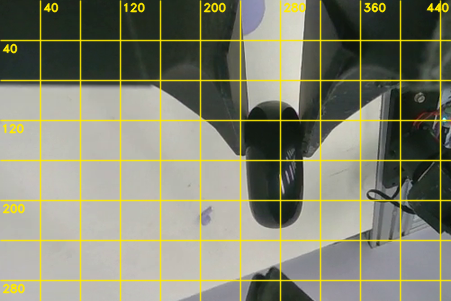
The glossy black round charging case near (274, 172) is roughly 21 mm across.
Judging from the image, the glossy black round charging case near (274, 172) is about 49 mm long.
